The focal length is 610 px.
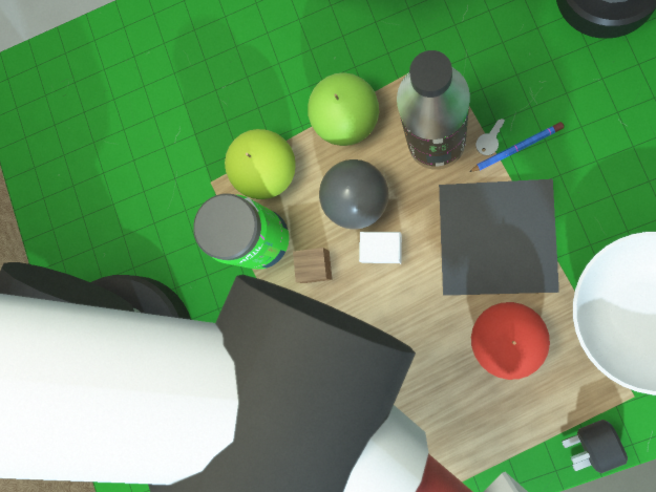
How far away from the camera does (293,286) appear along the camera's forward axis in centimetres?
61.8

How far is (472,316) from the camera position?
58.0cm

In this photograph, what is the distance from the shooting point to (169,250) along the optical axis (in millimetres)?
650

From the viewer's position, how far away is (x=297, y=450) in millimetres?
280

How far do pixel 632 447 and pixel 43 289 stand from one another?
0.52 meters

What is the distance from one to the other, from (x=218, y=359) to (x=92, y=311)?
64 mm

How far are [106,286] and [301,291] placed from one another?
0.19 m

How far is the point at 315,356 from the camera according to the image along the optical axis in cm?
27.8

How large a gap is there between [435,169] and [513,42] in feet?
0.49

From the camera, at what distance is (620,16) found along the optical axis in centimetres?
54.7

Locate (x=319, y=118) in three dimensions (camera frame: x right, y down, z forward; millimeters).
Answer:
(-8, -120, 571)

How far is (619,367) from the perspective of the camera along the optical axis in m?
0.53

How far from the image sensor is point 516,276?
1.877ft

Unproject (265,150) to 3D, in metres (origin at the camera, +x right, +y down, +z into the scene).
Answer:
(-0.059, -0.089, 0.574)

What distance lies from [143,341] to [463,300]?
0.37 m

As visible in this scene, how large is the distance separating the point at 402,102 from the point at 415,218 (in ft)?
0.51

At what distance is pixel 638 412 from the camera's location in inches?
21.36

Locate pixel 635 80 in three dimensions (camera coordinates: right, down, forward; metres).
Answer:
(0.298, -0.161, 0.572)
